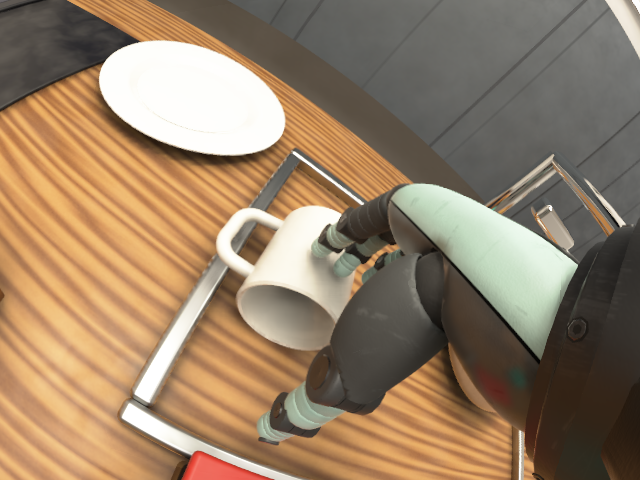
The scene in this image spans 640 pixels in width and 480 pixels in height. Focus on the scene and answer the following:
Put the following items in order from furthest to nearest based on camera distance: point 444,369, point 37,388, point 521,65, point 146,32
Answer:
point 521,65 → point 146,32 → point 444,369 → point 37,388

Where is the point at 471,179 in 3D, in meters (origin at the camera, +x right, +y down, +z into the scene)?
(0.438, -0.175, 0.807)

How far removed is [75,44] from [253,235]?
1.225ft

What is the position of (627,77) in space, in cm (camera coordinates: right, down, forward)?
(82.7, -43.7, 44.5)

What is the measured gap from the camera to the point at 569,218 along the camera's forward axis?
0.772m

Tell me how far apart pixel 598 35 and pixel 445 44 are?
43.7cm

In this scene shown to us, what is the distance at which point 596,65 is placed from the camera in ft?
1.550

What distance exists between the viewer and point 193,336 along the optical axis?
206 millimetres

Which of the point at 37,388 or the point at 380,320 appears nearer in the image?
the point at 380,320

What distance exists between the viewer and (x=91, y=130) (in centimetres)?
23.6

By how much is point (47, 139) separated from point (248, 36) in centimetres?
103.0

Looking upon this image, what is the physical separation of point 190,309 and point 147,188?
0.410ft

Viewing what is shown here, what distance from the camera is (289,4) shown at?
615 mm

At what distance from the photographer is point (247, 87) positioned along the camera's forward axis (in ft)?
1.353

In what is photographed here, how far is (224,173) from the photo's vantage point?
0.313 meters

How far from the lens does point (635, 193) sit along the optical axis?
24.55 inches

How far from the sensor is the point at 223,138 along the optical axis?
1.043ft

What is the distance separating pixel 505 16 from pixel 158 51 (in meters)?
0.732

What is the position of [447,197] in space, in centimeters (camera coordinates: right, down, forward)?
(4.0, -1.3, 9.1)

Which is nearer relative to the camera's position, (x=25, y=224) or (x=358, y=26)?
(x=25, y=224)

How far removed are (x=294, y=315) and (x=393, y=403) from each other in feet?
0.451

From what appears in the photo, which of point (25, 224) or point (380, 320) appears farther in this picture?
point (25, 224)

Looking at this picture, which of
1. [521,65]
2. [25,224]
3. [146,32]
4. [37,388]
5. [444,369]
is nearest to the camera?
[37,388]
